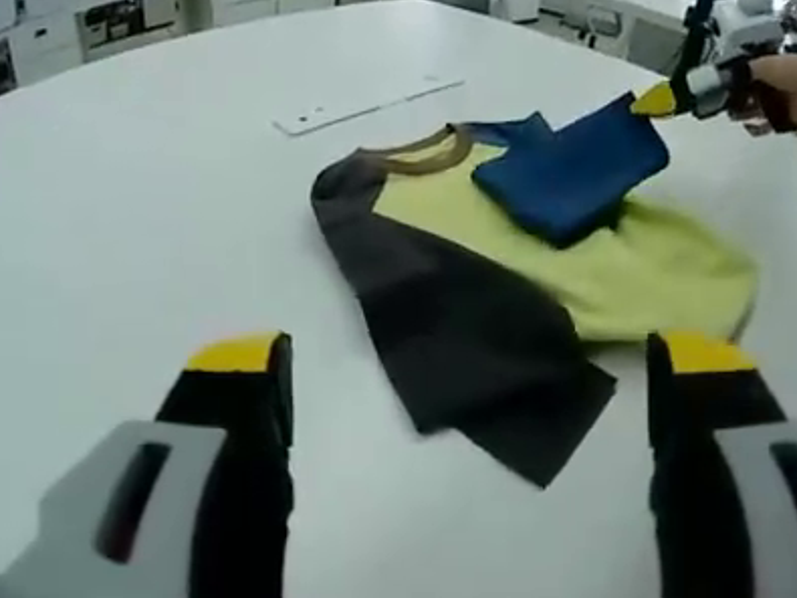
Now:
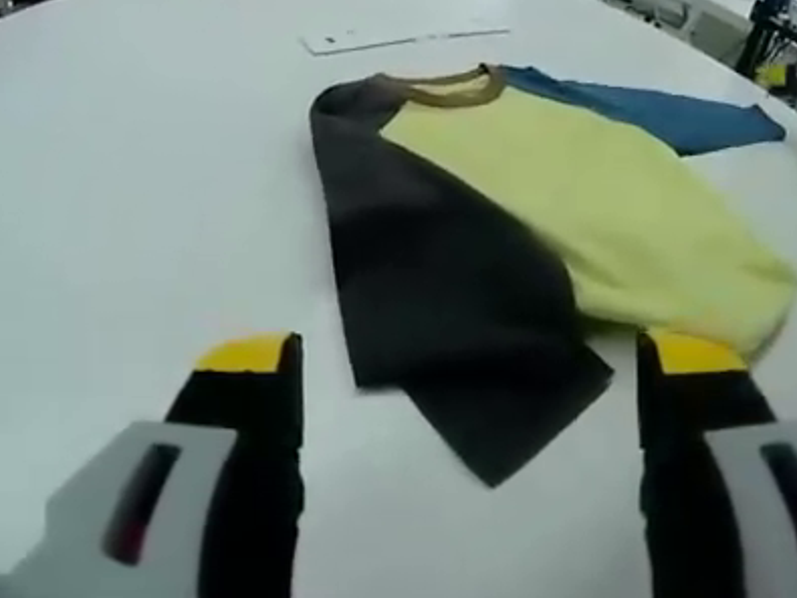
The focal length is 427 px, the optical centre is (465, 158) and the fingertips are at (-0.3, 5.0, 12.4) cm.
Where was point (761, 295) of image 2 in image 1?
[729, 294]
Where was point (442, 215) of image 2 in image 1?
[446, 276]
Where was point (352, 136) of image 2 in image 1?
[350, 217]
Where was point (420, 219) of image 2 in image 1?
[430, 282]
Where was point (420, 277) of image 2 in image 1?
[445, 333]
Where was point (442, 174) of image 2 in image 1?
[434, 239]
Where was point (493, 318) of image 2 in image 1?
[510, 358]
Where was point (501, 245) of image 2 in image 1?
[502, 293]
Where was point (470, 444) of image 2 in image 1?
[516, 455]
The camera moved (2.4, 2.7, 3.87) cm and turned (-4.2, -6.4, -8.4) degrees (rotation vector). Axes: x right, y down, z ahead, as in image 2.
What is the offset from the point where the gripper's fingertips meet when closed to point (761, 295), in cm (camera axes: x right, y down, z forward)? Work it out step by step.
In image 1: (729, 294)
Lens distortion: too large to triangulate
Estimated depth ≈ 21.6 cm
Right of the camera ≈ 19.2 cm
Down from the camera ≈ 8.9 cm
From the fingertips = (right, down, depth) − fingertips = (19.2, 8.9, 21.6) − (-0.3, 5.0, 12.4) = (19.5, 3.9, 9.2) cm
Between the fingers? no
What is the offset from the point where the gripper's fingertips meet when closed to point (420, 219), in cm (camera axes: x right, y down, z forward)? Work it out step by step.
In image 1: (430, 282)
Lens distortion: small
With the camera's turn undone = (430, 282) rotated by (4.2, 6.4, 8.4) degrees = (463, 245)
Disparity in x = 463 − 420 = 43 px
Pixels from centre = 463 − 465 = -2 px
Depth = (focal length × move right − pixels from centre × move ahead) ÷ disparity = (427 × 2.4 − (-2) × 3.87) ÷ 43 = (1024.8 − (-7.74)) ÷ 43 = 1032.54 ÷ 43 = 24.0 cm
Right of the camera = (x − centre x) × depth ÷ focal length = (420 − 465) × 24.0 ÷ 427 = -2.5 cm
Down from the camera = (y − centre y) × depth ÷ focal length = (219 − 158) × 24.0 ÷ 427 = 3.4 cm
From the fingertips = (right, down, depth) − fingertips = (-2.5, 3.4, 24.0) − (-0.3, 5.0, 12.4) = (-2.2, -1.6, 11.6) cm
Between the fingers? no
